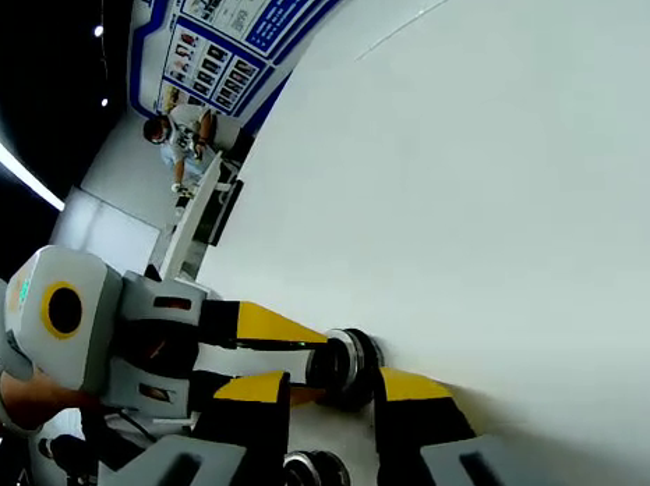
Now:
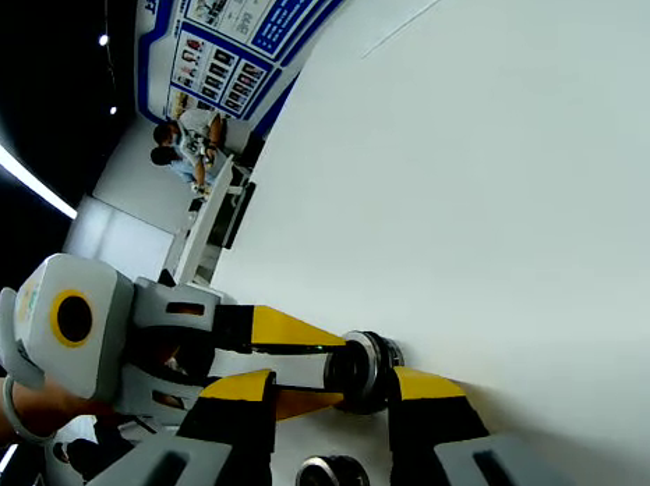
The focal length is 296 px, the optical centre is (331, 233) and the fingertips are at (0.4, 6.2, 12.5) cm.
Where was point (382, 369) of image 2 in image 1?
[366, 367]
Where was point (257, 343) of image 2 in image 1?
[242, 338]
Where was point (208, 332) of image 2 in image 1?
[194, 326]
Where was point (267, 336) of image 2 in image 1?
[251, 332]
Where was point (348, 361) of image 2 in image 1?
[329, 358]
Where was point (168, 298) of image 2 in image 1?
[155, 292]
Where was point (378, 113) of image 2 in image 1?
[368, 116]
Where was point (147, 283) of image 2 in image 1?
[135, 277]
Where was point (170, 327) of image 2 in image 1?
[157, 321]
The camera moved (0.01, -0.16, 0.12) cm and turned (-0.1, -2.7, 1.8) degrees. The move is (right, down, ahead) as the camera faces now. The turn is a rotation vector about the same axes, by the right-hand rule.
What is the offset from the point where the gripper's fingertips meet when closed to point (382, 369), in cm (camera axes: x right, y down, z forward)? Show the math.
Same point in image 1: (366, 367)
Lens distortion: small
Without the rotation = (366, 367) rotated by (0.1, 2.7, -1.8) degrees = (384, 366)
Parallax in y = 366 - 369 = -3 px, too small to triangulate
Depth ≈ 12.0 cm
Right of the camera ≈ 2.3 cm
Down from the camera ≈ 6.0 cm
From the fingertips = (right, down, depth) - fingertips = (2.3, 6.0, 12.0) - (0.4, 6.2, 12.5) = (1.9, -0.2, -0.5) cm
Would closing now pinch that exact spot? yes
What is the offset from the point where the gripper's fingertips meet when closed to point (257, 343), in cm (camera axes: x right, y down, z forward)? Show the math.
Same point in image 1: (242, 338)
Lens distortion: small
Without the rotation = (242, 338) rotated by (0.1, 2.7, -1.8) degrees = (260, 339)
Parallax in y = 339 - 343 = -4 px, too small to triangulate
Depth ≈ 13.1 cm
Right of the camera ≈ -3.6 cm
Down from the camera ≈ 5.2 cm
From the fingertips = (right, down, depth) - fingertips = (-3.6, 5.2, 13.1) - (0.4, 6.2, 12.5) = (-4.0, -1.0, 0.6) cm
Would closing now pinch that exact spot? maybe
